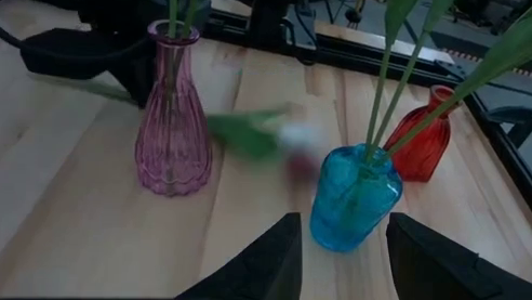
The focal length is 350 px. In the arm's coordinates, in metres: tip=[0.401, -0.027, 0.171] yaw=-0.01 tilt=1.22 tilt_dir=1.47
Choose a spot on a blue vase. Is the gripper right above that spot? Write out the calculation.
Blue vase: pixel (355, 199)
Spot straight below the gripper: below the picture
Offset right in the picture ~ 0.047 m
Offset up in the picture ~ 0.120 m
Picture right, in the arm's axes = (cos(yaw), sin(yaw)) = (cos(-0.01), sin(-0.01)) = (1.000, -0.010)
Picture up, in the arm's axes = (-sin(yaw), cos(yaw)) = (0.010, 1.000)
Move = offset right * picture right + offset up * picture up = 0.047 * (1.000, -0.010) + 0.120 * (0.010, 1.000) = (0.048, 0.120) m
Target = tip + move = (0.401, -0.027) + (0.048, 0.120) = (0.449, 0.093) m
Length of the move = sqrt(0.048**2 + 0.120**2) = 0.129 m
Lined up (within 0.02 m)? 0.129 >= 0.02, so no
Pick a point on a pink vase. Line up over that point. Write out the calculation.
Pink vase: pixel (173, 122)
Spot straight below the gripper: below the picture
Offset right in the picture ~ -0.105 m
Offset up in the picture ~ 0.167 m
Picture right, in the arm's axes = (cos(yaw), sin(yaw)) = (cos(-0.01), sin(-0.01)) = (1.000, -0.010)
Picture up, in the arm's axes = (-sin(yaw), cos(yaw)) = (0.010, 1.000)
Move = offset right * picture right + offset up * picture up = -0.105 * (1.000, -0.010) + 0.167 * (0.010, 1.000) = (-0.103, 0.168) m
Target = tip + move = (0.401, -0.027) + (-0.103, 0.168) = (0.298, 0.141) m
Length of the move = sqrt((-0.103)**2 + 0.168**2) = 0.197 m
Already lined up (within 0.02 m)? 0.197 >= 0.02, so no
